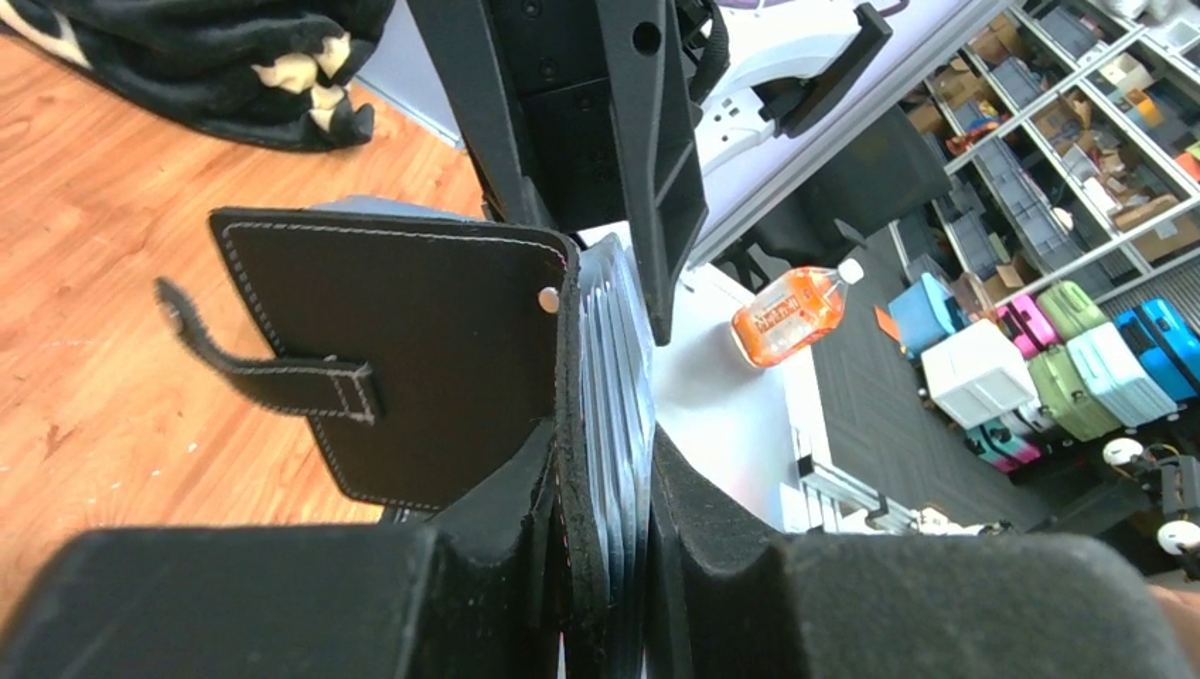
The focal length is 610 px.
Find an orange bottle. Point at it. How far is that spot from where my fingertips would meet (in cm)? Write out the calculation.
Where the fingertips would meet: pixel (607, 422), depth ~ 14.9 cm
Orange bottle: pixel (793, 314), depth ~ 86.0 cm
Forward = object depth - fingertip depth = 86.0 - 14.9 = 71.1 cm
Right of the fingertips ~ 25.7 cm
Down from the fingertips ~ -6.2 cm
Distance = sqrt(forward**2 + right**2 + down**2) = sqrt(71.1**2 + 25.7**2 + (-6.2)**2) = 75.9 cm
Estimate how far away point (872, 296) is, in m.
4.10
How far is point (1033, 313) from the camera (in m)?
3.79
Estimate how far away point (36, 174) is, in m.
0.45
